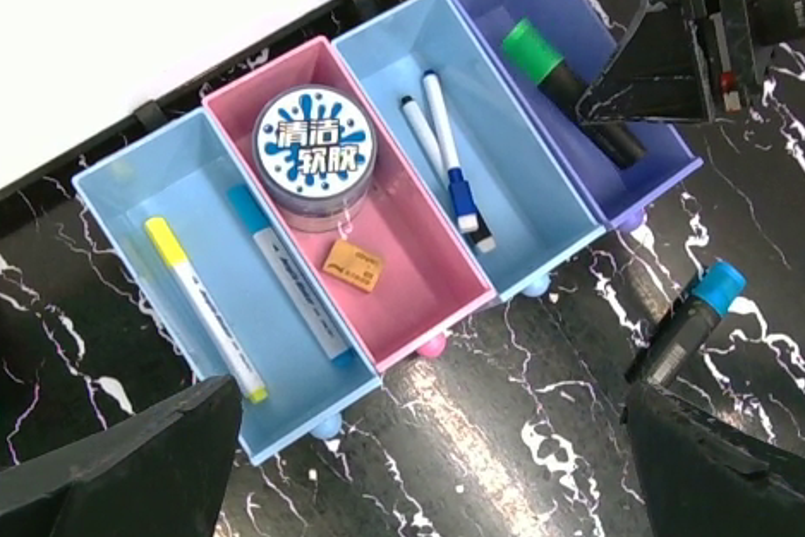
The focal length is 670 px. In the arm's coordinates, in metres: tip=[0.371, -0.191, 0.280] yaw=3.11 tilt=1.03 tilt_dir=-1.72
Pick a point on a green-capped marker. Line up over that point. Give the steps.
Green-capped marker: at (531, 52)
Where the gripper would land: (362, 403)
Error right in the image ~ 0.096 m
Error up in the image ~ 0.212 m
Image right, in the arm's axes = (cos(yaw), sin(yaw)) = (cos(3.11), sin(3.11)) = (-1.000, 0.032)
Image up, in the arm's axes = (-sin(yaw), cos(yaw)) = (-0.032, -1.000)
Move = error right * image right + error up * image up = 0.096 * (-1.000, 0.032) + 0.212 * (-0.032, -1.000) = (-0.103, -0.209) m
Goal = tip + move = (0.371, -0.191) + (-0.103, -0.209) = (0.268, -0.400) m
Length of the move = sqrt((-0.103)**2 + (-0.209)**2) = 0.233 m
Lined up before the move (within 0.02 m)? 0.233 >= 0.02, so no
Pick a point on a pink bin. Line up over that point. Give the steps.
Pink bin: at (431, 283)
Where the gripper would land: (362, 403)
Error right in the image ~ 0.046 m
Error up in the image ~ 0.074 m
Image right, in the arm's axes = (cos(yaw), sin(yaw)) = (cos(3.11), sin(3.11)) = (-1.000, 0.032)
Image up, in the arm's axes = (-sin(yaw), cos(yaw)) = (-0.032, -1.000)
Move = error right * image right + error up * image up = 0.046 * (-1.000, 0.032) + 0.074 * (-0.032, -1.000) = (-0.048, -0.073) m
Goal = tip + move = (0.371, -0.191) + (-0.048, -0.073) = (0.323, -0.264) m
Length of the move = sqrt((-0.048)**2 + (-0.073)**2) = 0.087 m
Lined up before the move (within 0.02 m)? 0.087 >= 0.02, so no
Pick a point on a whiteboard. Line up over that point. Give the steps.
Whiteboard: at (54, 9)
Where the gripper would land: (362, 403)
Error right in the image ~ -0.162 m
Error up in the image ~ 0.194 m
Image right, in the arm's axes = (cos(yaw), sin(yaw)) = (cos(3.11), sin(3.11)) = (-1.000, 0.032)
Image up, in the arm's axes = (-sin(yaw), cos(yaw)) = (-0.032, -1.000)
Move = error right * image right + error up * image up = -0.162 * (-1.000, 0.032) + 0.194 * (-0.032, -1.000) = (0.156, -0.199) m
Goal = tip + move = (0.371, -0.191) + (0.156, -0.199) = (0.527, -0.390) m
Length of the move = sqrt(0.156**2 + (-0.199)**2) = 0.253 m
Lined up before the move (within 0.02 m)? 0.253 >= 0.02, so no
